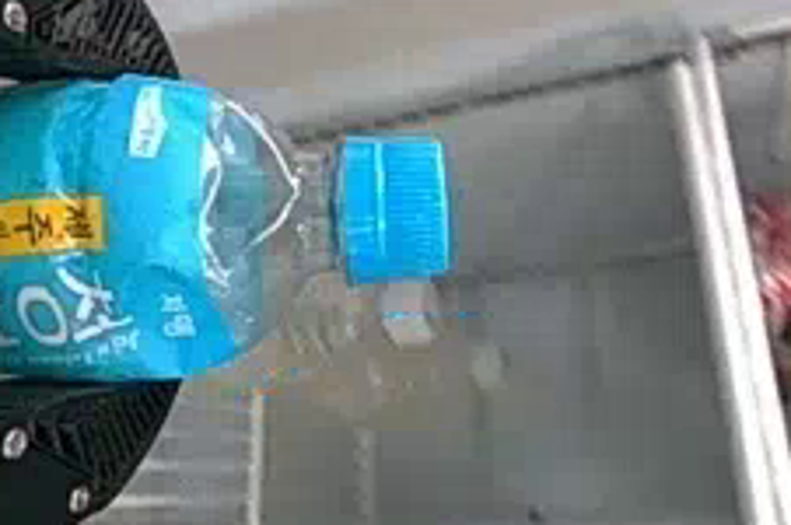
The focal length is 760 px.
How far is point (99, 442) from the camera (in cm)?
13.9
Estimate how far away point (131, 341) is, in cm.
14.3
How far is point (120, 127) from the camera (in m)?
0.143
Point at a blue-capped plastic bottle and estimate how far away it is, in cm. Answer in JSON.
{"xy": [64, 229], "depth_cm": 13.5}
